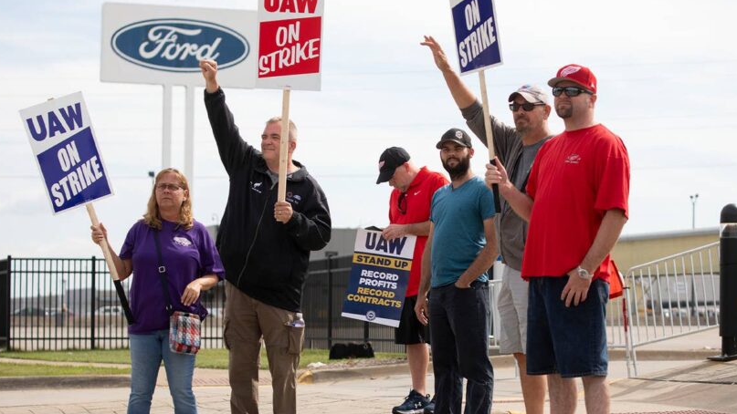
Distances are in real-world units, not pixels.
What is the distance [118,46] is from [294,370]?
10.6 metres

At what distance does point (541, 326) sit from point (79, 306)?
1657cm

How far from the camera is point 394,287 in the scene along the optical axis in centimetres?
890

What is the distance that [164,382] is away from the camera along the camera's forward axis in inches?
478

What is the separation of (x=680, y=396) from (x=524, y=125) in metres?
4.52

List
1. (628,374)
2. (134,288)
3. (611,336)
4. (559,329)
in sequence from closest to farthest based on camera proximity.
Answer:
1. (559,329)
2. (134,288)
3. (628,374)
4. (611,336)

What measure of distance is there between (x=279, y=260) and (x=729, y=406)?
4.76m

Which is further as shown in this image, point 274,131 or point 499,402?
point 499,402

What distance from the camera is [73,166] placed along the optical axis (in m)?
7.05

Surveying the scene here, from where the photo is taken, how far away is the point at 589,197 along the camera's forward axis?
17.8 ft

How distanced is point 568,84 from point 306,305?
52.3 feet

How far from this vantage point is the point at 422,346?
8.50 meters

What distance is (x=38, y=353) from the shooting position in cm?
1889

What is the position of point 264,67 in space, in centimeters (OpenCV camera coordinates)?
(-70, -94, 697)

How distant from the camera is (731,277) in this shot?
37.0 feet

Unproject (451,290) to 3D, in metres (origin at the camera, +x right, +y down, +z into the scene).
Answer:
(0.54, 0.55, 6.82)

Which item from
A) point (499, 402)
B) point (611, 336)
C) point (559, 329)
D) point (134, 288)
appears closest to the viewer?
point (559, 329)

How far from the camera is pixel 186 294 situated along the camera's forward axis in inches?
250

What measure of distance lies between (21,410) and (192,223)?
3362mm

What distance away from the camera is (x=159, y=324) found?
6.40 metres

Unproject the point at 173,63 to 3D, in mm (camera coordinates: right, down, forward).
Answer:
(-3042, -2239, 16116)

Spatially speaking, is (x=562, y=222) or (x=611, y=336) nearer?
(x=562, y=222)

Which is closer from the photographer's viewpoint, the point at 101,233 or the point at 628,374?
the point at 101,233
